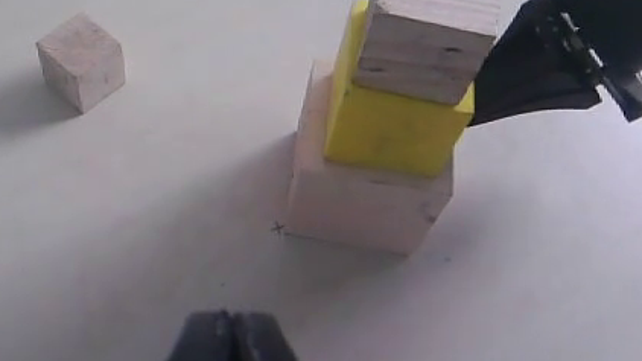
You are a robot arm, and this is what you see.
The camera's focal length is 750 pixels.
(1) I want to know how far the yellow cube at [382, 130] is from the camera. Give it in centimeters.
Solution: Depth: 36.7 centimeters.
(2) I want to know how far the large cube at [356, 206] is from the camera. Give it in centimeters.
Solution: Depth: 41.7 centimeters.
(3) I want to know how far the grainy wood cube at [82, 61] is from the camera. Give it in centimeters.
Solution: Depth: 46.8 centimeters.
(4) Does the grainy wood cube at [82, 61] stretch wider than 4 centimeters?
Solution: yep
